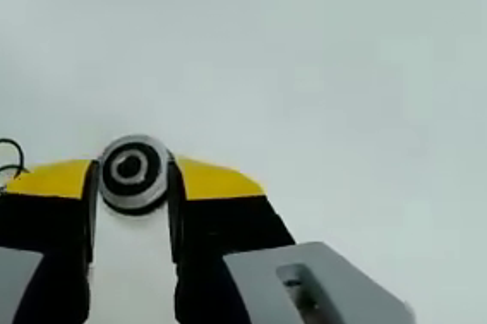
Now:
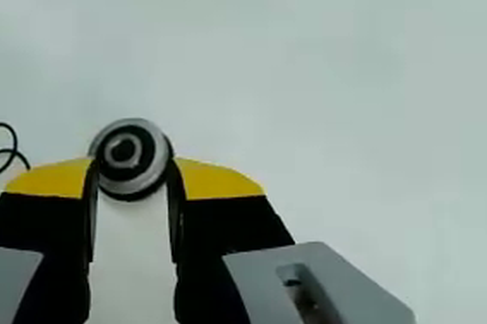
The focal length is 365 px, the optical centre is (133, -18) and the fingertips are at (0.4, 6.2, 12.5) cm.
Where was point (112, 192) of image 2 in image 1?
[117, 207]
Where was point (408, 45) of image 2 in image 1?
[406, 56]
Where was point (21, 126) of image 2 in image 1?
[25, 141]
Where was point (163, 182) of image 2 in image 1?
[166, 196]
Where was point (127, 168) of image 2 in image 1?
[133, 184]
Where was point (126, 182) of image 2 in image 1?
[131, 197]
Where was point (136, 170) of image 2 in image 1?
[141, 186]
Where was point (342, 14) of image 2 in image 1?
[340, 27]
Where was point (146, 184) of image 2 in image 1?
[151, 199]
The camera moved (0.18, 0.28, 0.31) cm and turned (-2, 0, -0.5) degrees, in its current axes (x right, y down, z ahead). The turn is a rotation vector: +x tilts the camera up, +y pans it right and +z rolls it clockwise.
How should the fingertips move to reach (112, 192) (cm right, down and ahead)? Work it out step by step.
In image 1: (117, 207)
Lens distortion: too large to triangulate
Depth ≈ 15.4 cm
Right of the camera ≈ -1.0 cm
Down from the camera ≈ 10.1 cm
From the fingertips = (right, down, depth) - fingertips = (-1.0, 10.1, 15.4) - (0.4, 6.2, 12.5) = (-1.4, 3.9, 2.9) cm
Between the fingers? no
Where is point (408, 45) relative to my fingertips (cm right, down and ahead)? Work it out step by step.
In image 1: (406, 56)
Lens distortion: too large to triangulate
Depth ≈ 16.6 cm
Right of the camera ≈ 16.1 cm
Down from the camera ≈ 3.6 cm
From the fingertips = (right, down, depth) - fingertips = (16.1, 3.6, 16.6) - (0.4, 6.2, 12.5) = (15.7, -2.6, 4.1) cm
Between the fingers? no
